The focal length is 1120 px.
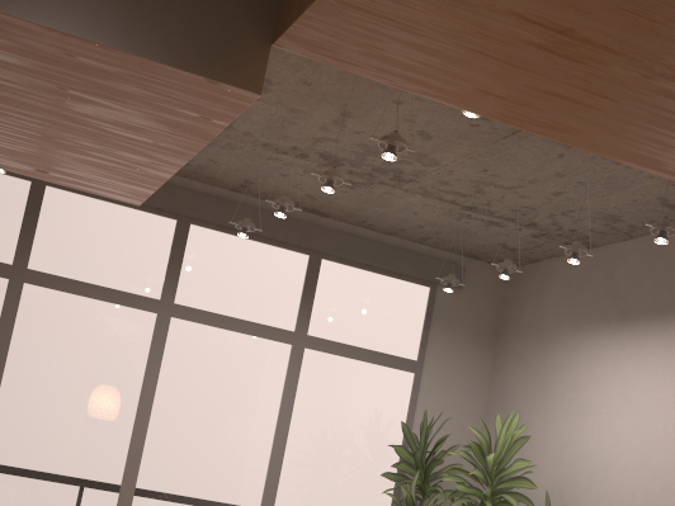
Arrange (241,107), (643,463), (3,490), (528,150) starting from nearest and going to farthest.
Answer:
1. (241,107)
2. (528,150)
3. (643,463)
4. (3,490)

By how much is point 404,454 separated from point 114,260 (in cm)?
246

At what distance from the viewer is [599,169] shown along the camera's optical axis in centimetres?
622

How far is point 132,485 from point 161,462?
255 millimetres

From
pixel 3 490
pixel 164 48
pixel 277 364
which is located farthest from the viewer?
pixel 277 364

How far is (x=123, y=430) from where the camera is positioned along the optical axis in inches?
307

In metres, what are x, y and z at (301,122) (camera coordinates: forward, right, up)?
(6.46, -0.20, 0.73)

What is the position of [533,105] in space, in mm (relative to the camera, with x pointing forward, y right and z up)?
(3843, 669, 499)

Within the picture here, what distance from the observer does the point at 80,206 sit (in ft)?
25.9

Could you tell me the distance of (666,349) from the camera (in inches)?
267

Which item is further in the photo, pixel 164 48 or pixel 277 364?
pixel 277 364

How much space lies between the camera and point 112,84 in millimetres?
3951

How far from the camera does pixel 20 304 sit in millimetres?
7674

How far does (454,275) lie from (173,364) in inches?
82.6

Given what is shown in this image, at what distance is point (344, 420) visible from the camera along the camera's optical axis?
329 inches

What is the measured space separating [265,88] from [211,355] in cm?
266

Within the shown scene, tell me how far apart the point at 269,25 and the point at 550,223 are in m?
4.08

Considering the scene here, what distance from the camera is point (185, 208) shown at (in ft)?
26.6

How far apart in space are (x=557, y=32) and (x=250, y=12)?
42.0 inches

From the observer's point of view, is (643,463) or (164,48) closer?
(164,48)

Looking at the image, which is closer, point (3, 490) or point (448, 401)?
point (3, 490)

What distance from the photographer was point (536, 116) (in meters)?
3.93

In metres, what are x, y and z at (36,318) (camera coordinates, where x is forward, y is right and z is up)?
(7.70, -2.04, -0.45)
